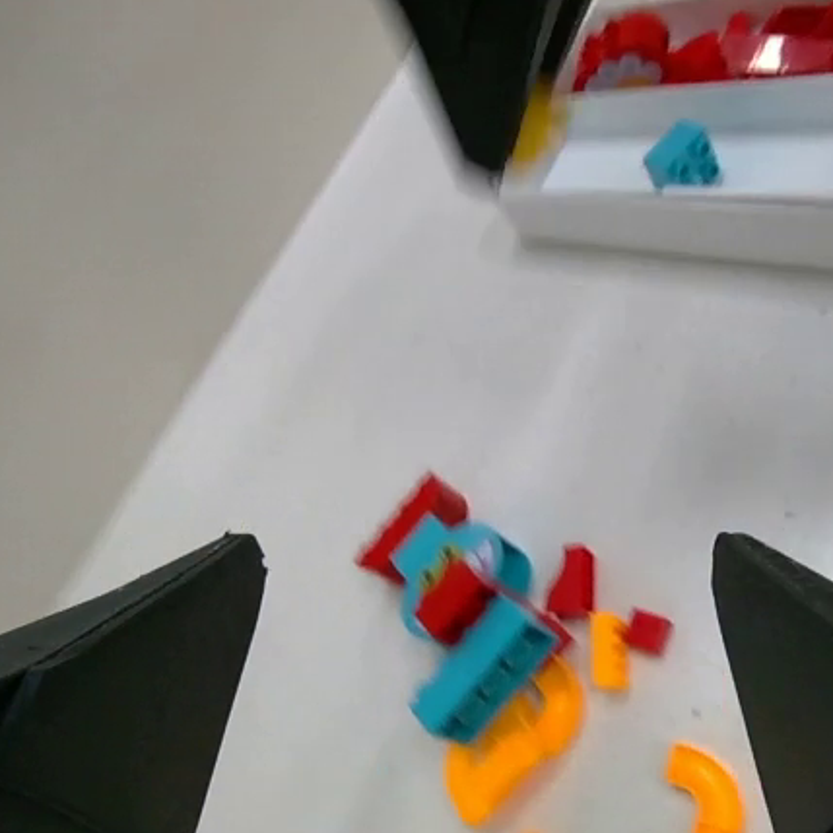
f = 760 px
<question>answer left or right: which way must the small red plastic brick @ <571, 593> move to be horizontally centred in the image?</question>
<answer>left</answer>
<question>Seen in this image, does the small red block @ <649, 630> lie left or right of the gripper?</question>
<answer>right</answer>
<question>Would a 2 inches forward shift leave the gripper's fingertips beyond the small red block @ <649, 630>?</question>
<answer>no</answer>
